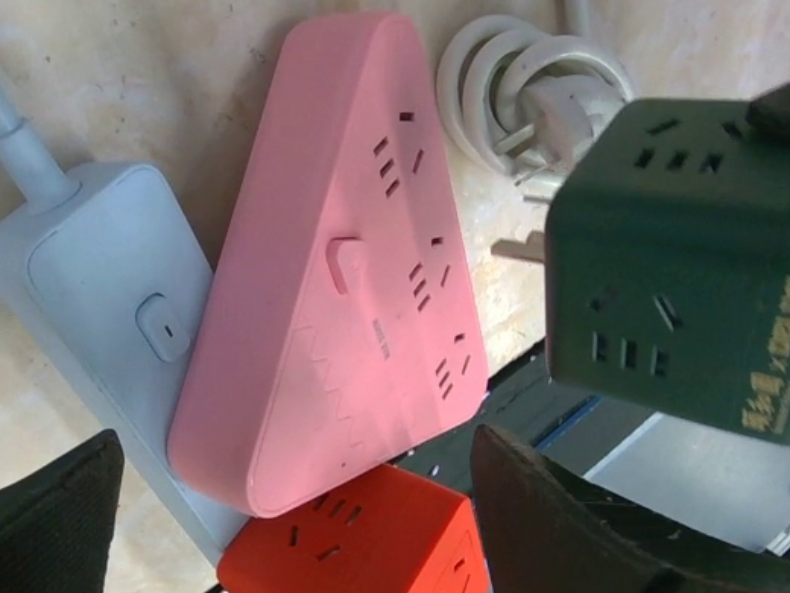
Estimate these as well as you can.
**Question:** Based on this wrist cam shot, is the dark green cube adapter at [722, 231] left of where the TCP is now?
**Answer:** No

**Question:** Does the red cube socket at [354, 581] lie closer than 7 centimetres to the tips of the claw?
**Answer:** Yes

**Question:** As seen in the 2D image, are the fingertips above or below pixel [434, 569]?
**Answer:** In the 2D image, the fingertips are above pixel [434, 569].

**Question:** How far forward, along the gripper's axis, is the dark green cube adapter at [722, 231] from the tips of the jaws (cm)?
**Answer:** Close to 1.4 centimetres.

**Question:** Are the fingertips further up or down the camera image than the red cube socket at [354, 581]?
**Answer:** The fingertips are further up in the camera image.

